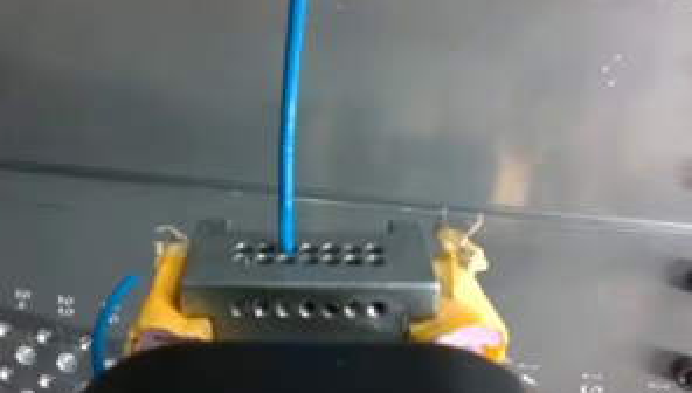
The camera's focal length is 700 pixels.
[request] In this picture, how far from the camera is the spot at (379, 249) in centimetres?
[reply] 12.7 centimetres
[request] Which one is deeper in the image, the spot at (405, 19) or the grey connector at (305, 279)?
[reply] the spot at (405, 19)
[request] Check: the spot at (90, 183) nearer than 12 centimetres to camera?
[reply] no
[request] Tell me how far into the scene the spot at (209, 19) sits, measured from the camera. Measure in centimetres.
[reply] 26.2 centimetres
[request] Estimate depth: the spot at (284, 19). Measure in centimetres.
[reply] 25.4 centimetres
